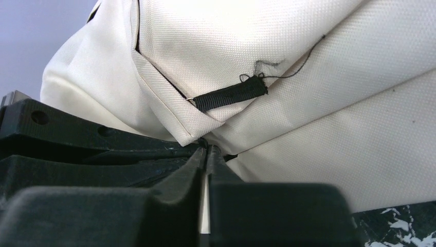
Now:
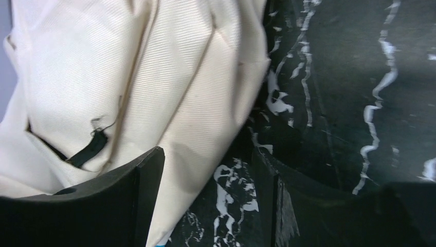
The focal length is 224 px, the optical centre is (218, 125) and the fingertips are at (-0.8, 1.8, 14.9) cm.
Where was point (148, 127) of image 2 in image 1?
[320, 95]
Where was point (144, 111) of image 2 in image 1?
[332, 70]
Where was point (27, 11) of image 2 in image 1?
out of view
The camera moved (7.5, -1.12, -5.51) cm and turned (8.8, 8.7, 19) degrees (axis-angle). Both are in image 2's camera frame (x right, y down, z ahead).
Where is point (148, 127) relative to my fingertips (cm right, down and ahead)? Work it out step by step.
Same point in image 1: (320, 95)
Lens distortion: small
Corrected for the turn = (320, 95) rotated by (-8.8, -8.7, -19) degrees = (272, 106)
Disparity in x = 272 − 148 = 124 px
Pixels from centre = 272 − 218 = 54 px
Depth = (focal length × move right − pixels from centre × move ahead) / disparity = (224 × 7.5 − 54 × (-5.51)) / 124 = (1680 − (-297.54)) / 124 = 1977.54 / 124 = 15.9 cm
Right of the camera = (x − centre x) × depth / focal length = (148 − 218) × 15.9 / 224 = -5.0 cm
Down from the camera = (y − centre y) × depth / focal length = (127 − 125) × 15.9 / 224 = 0.1 cm
Offset = (right, down, depth) − fingertips = (-5.0, 0.1, 15.9) − (-0.8, 1.8, 14.9) = (-4.2, -1.7, 1.0) cm
If I closed now, would that point be between the fingertips? no
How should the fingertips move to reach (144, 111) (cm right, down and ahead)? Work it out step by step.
Same point in image 1: (332, 70)
Lens distortion: small
Corrected for the turn = (332, 70) rotated by (-8.8, -8.7, -19) degrees = (273, 81)
Disparity in x = 273 − 144 = 129 px
Pixels from centre = 273 − 218 = 55 px
Depth = (focal length × move right − pixels from centre × move ahead) / disparity = (224 × 7.5 − 55 × (-5.51)) / 129 = (1680 − (-303.05)) / 129 = 1983.05 / 129 = 15.4 cm
Right of the camera = (x − centre x) × depth / focal length = (144 − 218) × 15.4 / 224 = -5.1 cm
Down from the camera = (y − centre y) × depth / focal length = (111 − 125) × 15.4 / 224 = -1.0 cm
Offset = (right, down, depth) − fingertips = (-5.1, -1.0, 15.4) − (-0.8, 1.8, 14.9) = (-4.3, -2.8, 0.5) cm
If I closed now, would that point be between the fingertips? no
